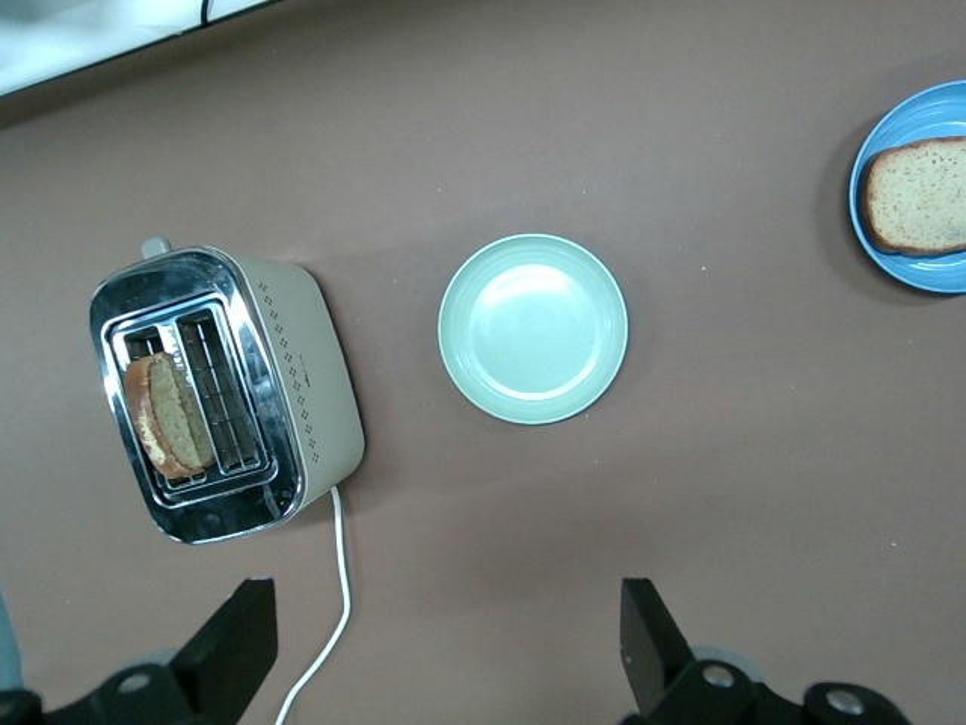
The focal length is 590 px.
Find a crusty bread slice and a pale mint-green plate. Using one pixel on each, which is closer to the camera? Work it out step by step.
Crusty bread slice: at (913, 195), depth ≈ 56.3 cm
Pale mint-green plate: at (532, 313), depth ≈ 62.6 cm
Compare the depths: 56.3 < 62.6
Closer to the camera: crusty bread slice
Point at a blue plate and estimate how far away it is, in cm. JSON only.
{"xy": [933, 114], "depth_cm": 56.6}
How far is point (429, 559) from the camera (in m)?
0.674
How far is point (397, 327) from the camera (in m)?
0.653
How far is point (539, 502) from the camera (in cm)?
65.3
